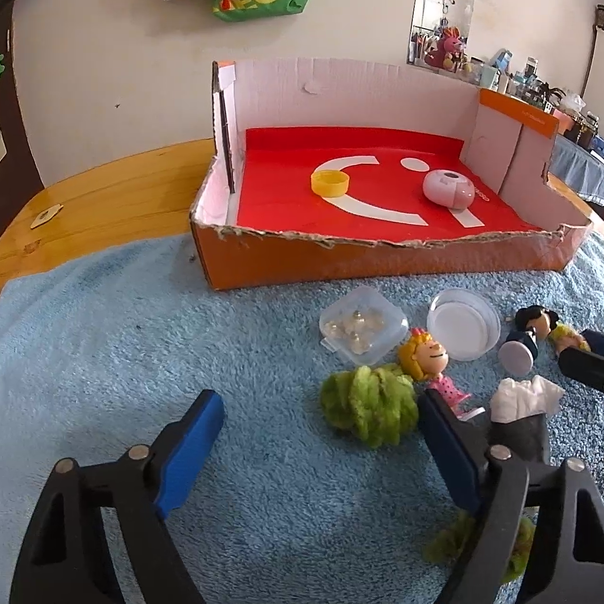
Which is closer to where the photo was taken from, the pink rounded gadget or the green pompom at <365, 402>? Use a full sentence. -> Looking at the pink rounded gadget and the green pompom at <365, 402>, what sits nearer the lens is the green pompom.
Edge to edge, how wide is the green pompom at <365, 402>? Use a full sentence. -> The green pompom at <365, 402> measures 1.4 inches across.
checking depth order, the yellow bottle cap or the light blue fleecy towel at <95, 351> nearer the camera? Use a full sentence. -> Of the two, the yellow bottle cap and the light blue fleecy towel at <95, 351>, the one nearest the camera is the light blue fleecy towel.
